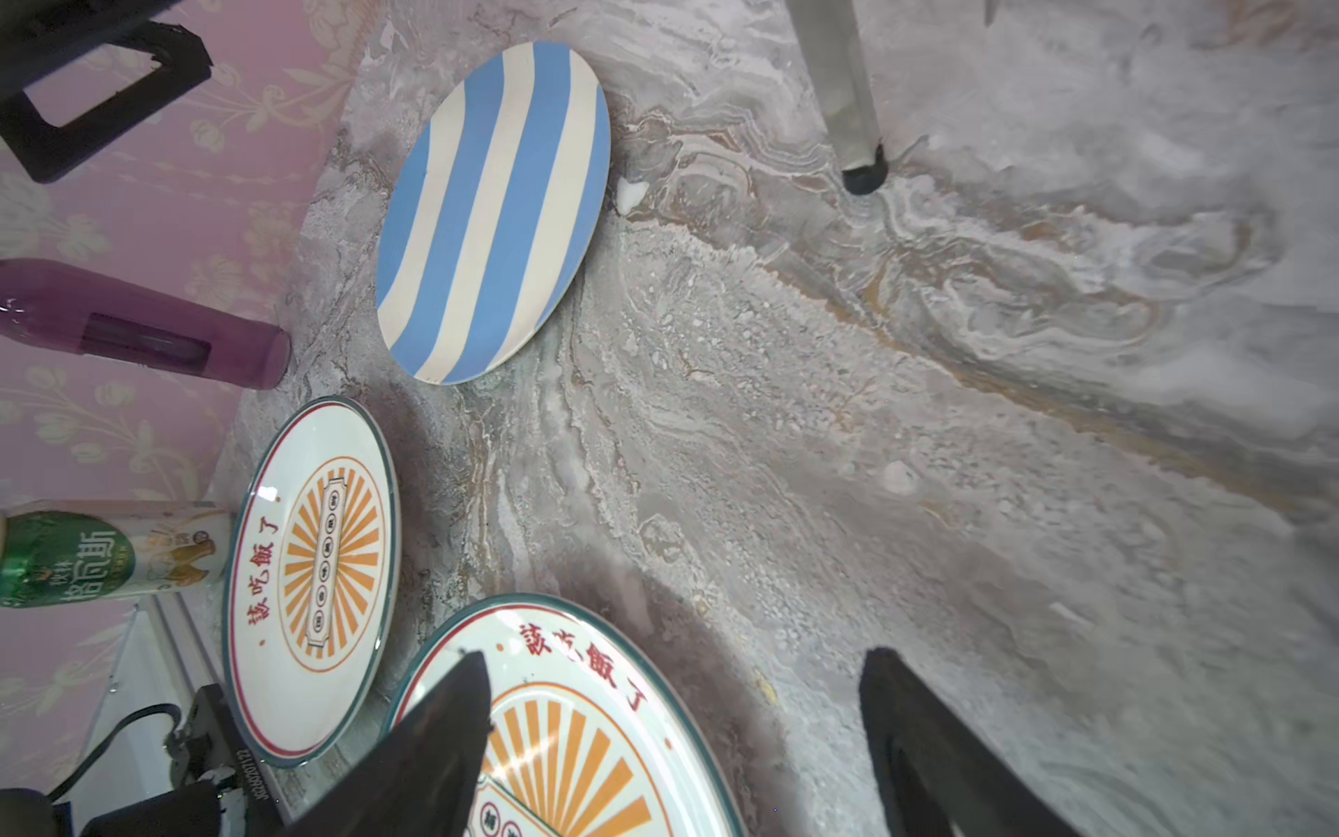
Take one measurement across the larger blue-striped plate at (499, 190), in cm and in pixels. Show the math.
True size ≈ 20.0 cm
Opposite edges: (429, 381), (556, 44)
Apparent size = sqrt((556 - 429)^2 + (381 - 44)^2) = 360 px
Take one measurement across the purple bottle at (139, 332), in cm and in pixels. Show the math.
True size ≈ 5.1 cm
Opposite edges: (134, 362), (148, 288)
Apparent size = sqrt((148 - 134)^2 + (362 - 288)^2) = 75 px
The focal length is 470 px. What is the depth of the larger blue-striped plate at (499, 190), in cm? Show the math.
Depth = focal length * true size / apparent size = 470 * 20.0 / 360 = 26.1 cm
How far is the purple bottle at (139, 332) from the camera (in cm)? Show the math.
Depth = focal length * true size / apparent size = 470 * 5.1 / 75 = 32.0 cm
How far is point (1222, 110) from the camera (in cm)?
13.2
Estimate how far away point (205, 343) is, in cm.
36.2
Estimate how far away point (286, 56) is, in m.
0.45
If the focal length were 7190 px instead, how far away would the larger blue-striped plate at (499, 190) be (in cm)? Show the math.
Depth = focal length * true size / apparent size = 7190 * 20.0 / 360 = 399.4 cm
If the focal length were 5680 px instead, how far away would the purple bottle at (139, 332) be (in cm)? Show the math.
Depth = focal length * true size / apparent size = 5680 * 5.1 / 75 = 386.2 cm
